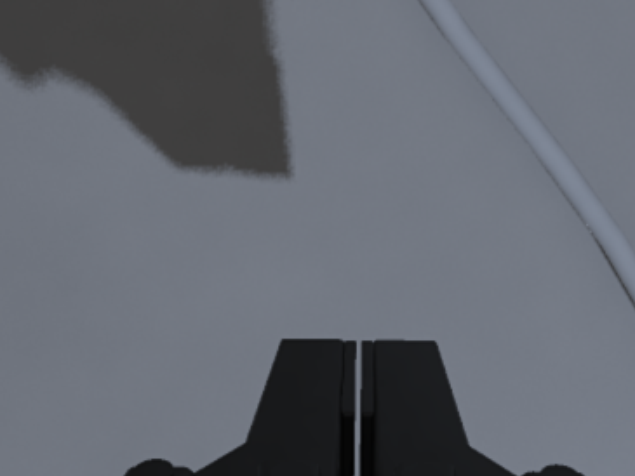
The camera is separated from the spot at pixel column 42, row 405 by twenty centimetres.
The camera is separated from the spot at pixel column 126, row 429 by twenty centimetres.
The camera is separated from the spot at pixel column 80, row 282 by twenty centimetres.
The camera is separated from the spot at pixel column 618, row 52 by seventeen centimetres.
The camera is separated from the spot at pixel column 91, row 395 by twenty centimetres.
